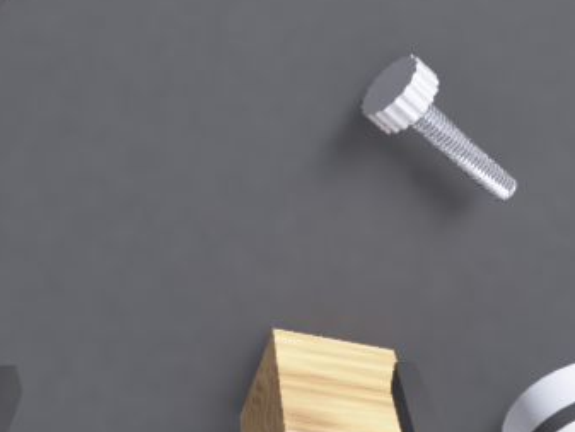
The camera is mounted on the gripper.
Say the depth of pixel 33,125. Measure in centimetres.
17.6 centimetres
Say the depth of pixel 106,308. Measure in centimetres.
21.0 centimetres
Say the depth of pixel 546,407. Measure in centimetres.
23.8 centimetres
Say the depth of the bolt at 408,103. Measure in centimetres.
16.3 centimetres
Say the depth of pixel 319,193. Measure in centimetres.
19.6 centimetres
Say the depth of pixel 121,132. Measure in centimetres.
17.9 centimetres
